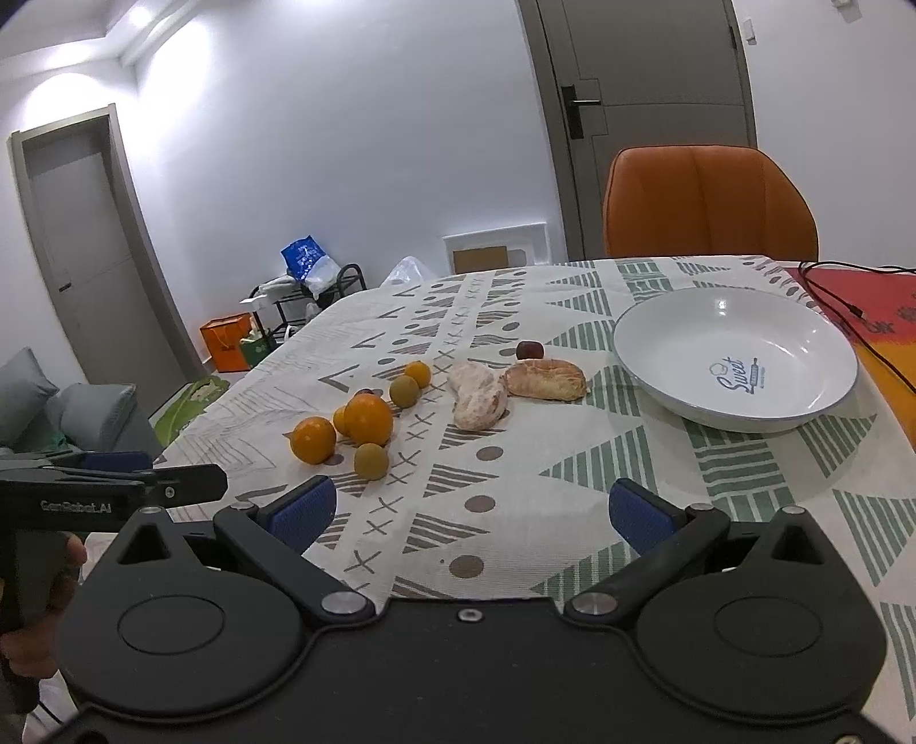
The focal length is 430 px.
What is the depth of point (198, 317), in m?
2.482
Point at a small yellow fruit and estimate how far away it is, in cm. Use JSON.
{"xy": [370, 460], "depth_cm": 29.2}
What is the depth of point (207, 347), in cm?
246.4
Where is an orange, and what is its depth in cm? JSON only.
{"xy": [370, 419], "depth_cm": 31.7}
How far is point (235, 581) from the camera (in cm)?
5.5
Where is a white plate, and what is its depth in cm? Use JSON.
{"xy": [733, 360], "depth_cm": 31.7}
